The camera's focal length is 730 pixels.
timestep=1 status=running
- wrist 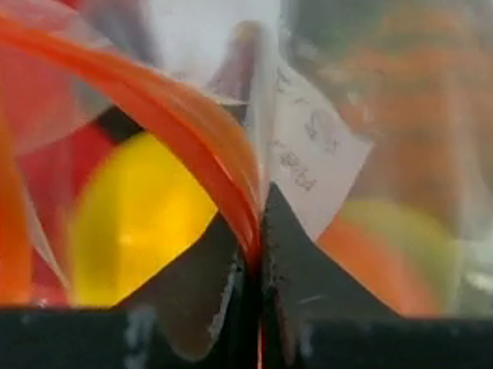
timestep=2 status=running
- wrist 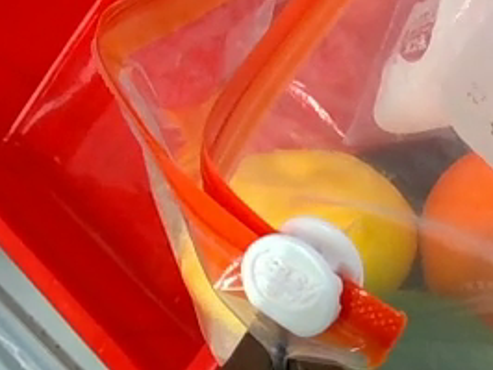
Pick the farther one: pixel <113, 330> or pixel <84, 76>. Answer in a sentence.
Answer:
My answer is pixel <84, 76>.
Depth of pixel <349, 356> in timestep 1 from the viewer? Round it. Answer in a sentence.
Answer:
It's roughly 0.03 metres from the lens.
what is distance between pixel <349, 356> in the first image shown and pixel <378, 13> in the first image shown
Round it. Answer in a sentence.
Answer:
They're about 0.32 metres apart.
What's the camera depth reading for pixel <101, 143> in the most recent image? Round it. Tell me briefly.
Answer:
Estimated at 0.51 metres.
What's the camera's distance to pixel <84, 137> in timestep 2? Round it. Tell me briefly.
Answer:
Roughly 0.51 metres from the viewpoint.
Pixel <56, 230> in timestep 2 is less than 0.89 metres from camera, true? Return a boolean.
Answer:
true
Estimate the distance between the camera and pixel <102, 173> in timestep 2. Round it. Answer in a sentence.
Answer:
That's 0.50 metres.
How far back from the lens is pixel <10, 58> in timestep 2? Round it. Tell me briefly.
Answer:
Somewhere near 0.51 metres.
